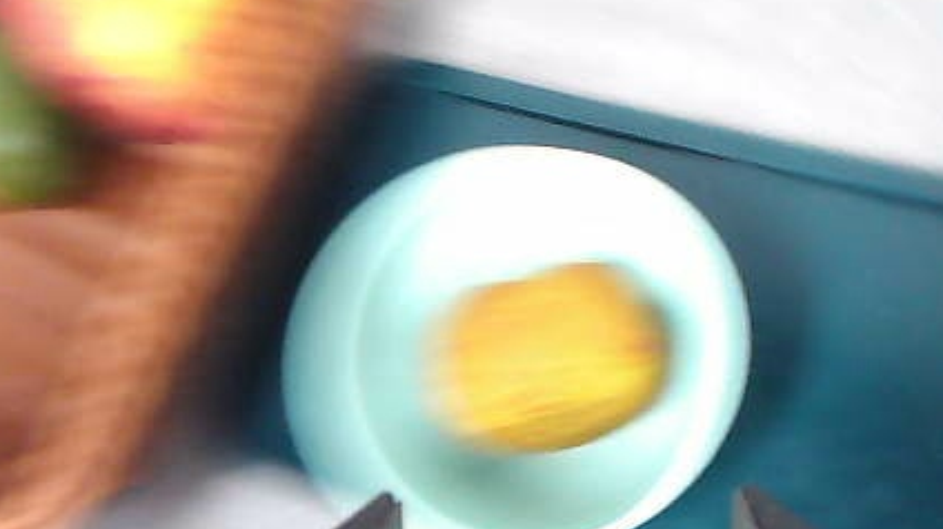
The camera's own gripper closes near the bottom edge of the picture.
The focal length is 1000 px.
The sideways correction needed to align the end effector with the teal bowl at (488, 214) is 24 mm left.
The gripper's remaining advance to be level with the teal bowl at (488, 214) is 198 mm.
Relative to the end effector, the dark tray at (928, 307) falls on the right.
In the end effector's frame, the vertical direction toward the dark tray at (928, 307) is down.
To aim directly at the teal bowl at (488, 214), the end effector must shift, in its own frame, down.
